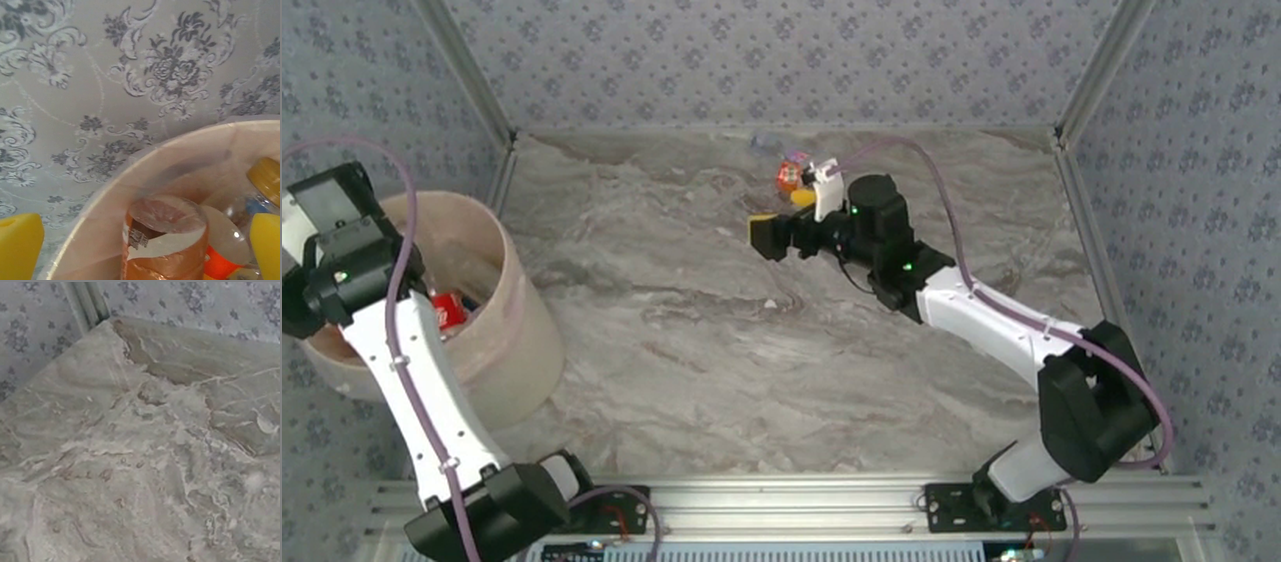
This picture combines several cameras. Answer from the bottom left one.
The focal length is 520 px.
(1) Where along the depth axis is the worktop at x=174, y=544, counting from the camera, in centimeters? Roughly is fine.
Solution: 42 centimeters
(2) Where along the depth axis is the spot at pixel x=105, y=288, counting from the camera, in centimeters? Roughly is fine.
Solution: 77 centimeters
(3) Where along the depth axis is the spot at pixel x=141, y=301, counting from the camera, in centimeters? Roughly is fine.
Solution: 74 centimeters
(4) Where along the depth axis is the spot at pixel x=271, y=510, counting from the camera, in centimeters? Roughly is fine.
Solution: 42 centimeters
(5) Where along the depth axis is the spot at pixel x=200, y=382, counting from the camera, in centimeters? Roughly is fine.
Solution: 57 centimeters
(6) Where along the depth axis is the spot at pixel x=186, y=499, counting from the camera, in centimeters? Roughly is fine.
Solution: 45 centimeters
